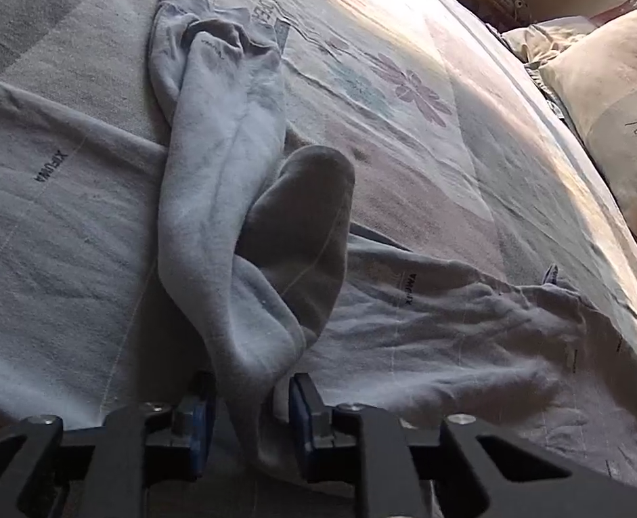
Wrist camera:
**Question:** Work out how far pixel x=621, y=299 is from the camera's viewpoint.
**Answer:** 0.562 m

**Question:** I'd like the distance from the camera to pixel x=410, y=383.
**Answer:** 0.224 m

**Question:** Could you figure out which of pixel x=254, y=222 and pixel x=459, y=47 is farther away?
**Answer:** pixel x=459, y=47

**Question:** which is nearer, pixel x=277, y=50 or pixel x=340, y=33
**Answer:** pixel x=277, y=50

